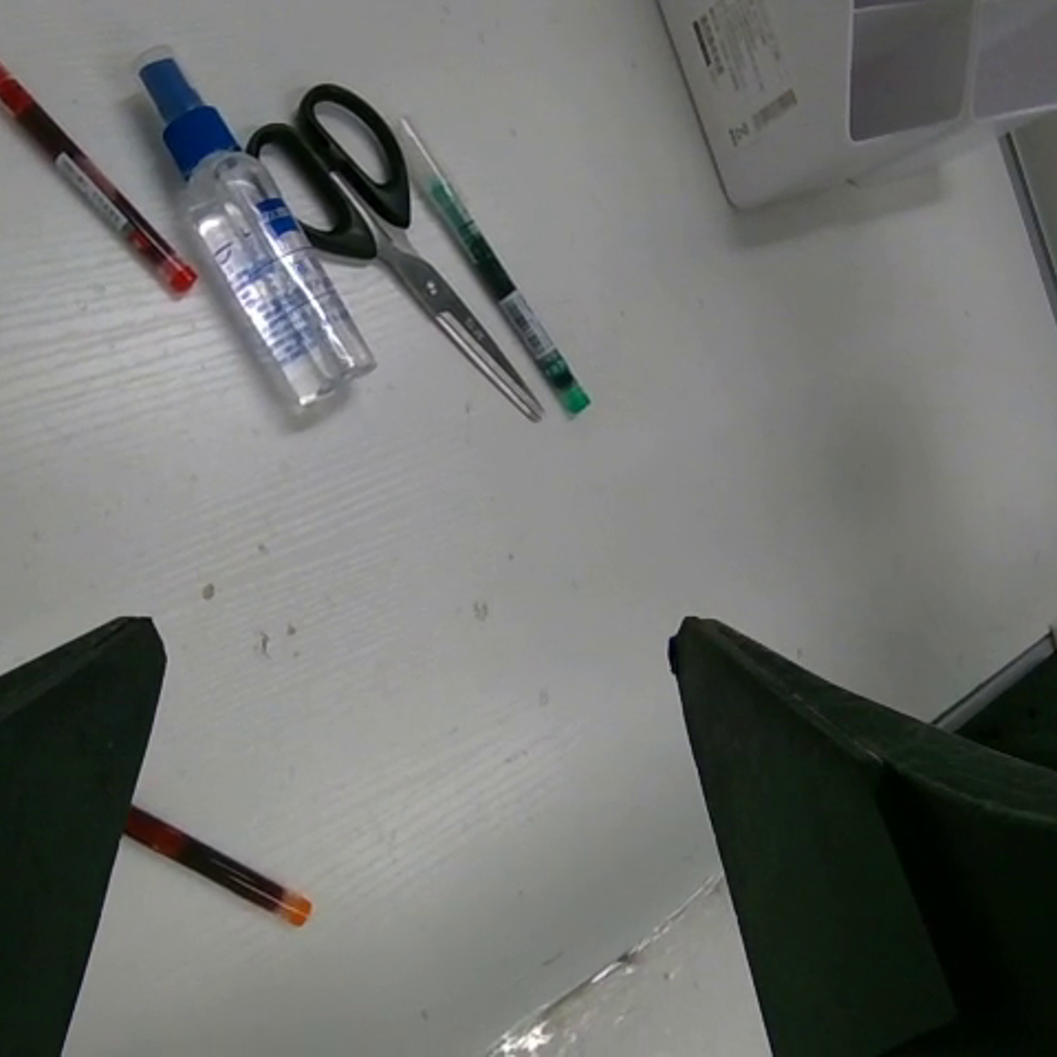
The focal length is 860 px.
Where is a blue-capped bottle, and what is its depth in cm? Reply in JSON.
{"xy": [252, 243], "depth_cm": 29.5}
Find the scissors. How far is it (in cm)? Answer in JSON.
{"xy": [368, 210], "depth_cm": 34.0}
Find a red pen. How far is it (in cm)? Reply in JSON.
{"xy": [139, 230], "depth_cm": 29.6}
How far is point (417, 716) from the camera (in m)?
0.332
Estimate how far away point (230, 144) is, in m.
0.298
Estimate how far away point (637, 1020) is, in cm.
36.0
